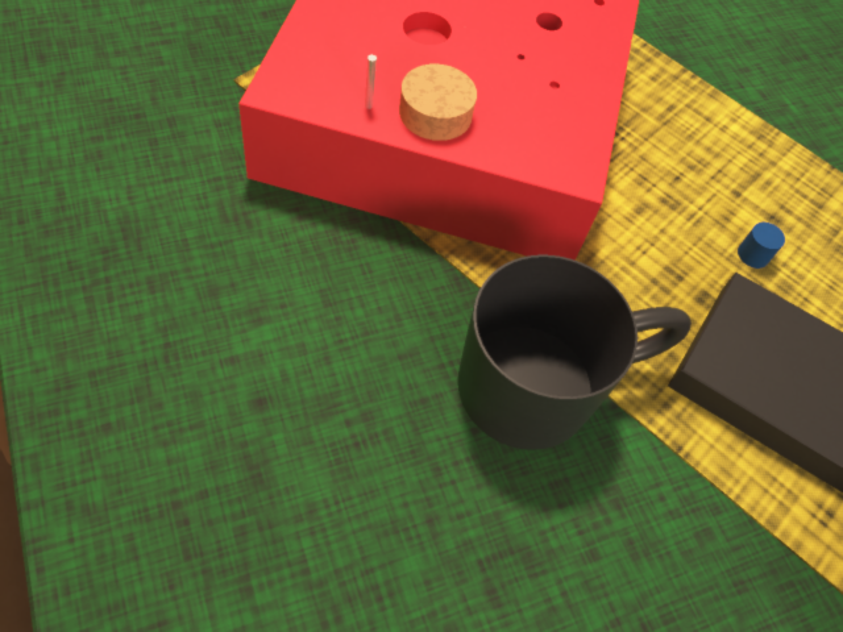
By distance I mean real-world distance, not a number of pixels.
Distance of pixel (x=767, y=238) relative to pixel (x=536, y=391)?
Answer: 19.8 cm.
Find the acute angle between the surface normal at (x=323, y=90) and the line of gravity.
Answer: 0 deg.
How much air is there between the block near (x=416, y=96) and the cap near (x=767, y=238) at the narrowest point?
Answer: 9.2 cm.
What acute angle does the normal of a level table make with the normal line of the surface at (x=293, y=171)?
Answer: 90 deg.
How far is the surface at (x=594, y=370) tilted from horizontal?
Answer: 87 deg.
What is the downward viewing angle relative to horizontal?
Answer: 58 deg.
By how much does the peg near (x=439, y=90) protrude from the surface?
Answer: 1.6 cm.
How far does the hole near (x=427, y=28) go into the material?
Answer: 1.1 cm.
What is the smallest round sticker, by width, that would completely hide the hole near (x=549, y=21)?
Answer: 1.6 cm.
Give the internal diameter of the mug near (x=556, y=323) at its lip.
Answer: 7.0 cm.
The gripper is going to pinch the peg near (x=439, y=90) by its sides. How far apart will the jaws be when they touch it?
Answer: 3.8 cm.
